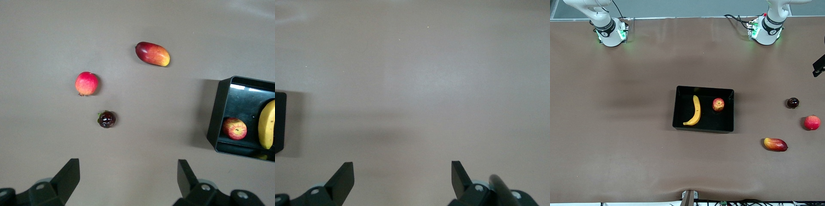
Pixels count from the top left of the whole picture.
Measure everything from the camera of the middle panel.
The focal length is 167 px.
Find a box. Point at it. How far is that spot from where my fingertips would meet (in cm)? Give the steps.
Where the fingertips would meet: pixel (402, 163), depth ≈ 16.4 cm
Box: pixel (279, 122), depth ≈ 60.1 cm
Ahead = object depth − fingertip depth = 60.1 − 16.4 = 43.7 cm
Right of the fingertips ≈ -47.7 cm
Down from the fingertips ≈ 0.9 cm
Straight-line distance = √(ahead² + right² + down²) = √(43.7² + (-47.7)² + 0.9²) = 64.7 cm
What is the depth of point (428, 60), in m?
0.63
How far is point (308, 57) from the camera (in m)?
0.62
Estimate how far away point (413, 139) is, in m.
0.65
